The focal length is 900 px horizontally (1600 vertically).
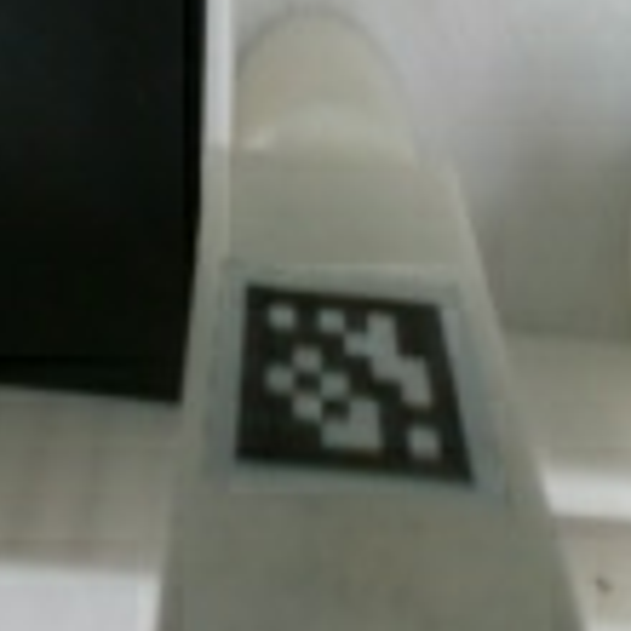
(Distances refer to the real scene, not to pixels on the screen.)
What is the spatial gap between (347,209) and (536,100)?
0.051 m

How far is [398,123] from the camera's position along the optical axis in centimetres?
13.6

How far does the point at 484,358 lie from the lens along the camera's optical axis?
0.091 m

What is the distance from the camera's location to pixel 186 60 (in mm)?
141

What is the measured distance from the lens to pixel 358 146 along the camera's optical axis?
121 mm

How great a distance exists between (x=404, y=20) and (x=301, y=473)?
2.89 inches

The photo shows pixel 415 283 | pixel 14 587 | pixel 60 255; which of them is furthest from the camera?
pixel 60 255

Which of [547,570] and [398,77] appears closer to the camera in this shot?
[547,570]

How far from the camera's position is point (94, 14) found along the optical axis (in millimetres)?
138

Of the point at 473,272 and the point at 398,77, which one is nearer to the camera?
the point at 473,272

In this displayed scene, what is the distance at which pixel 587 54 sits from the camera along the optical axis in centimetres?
14.4

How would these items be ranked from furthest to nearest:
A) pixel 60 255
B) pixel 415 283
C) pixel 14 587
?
1. pixel 60 255
2. pixel 14 587
3. pixel 415 283

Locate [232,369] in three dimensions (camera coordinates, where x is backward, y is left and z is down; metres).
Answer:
(-0.086, 0.008, 0.003)

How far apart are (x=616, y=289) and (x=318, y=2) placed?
0.057m

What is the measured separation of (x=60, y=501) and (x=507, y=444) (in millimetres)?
75

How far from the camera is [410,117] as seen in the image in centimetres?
14.4

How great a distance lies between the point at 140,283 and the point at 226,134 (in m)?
0.038

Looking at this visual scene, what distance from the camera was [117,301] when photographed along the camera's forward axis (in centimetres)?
15.0

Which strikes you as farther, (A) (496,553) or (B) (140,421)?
(B) (140,421)

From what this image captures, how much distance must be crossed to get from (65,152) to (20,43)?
0.012 m

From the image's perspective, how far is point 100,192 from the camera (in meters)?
0.145

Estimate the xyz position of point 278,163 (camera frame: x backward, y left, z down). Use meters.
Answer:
(-0.113, 0.005, -0.011)

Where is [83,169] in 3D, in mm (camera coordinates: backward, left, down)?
(-144, 38, -13)
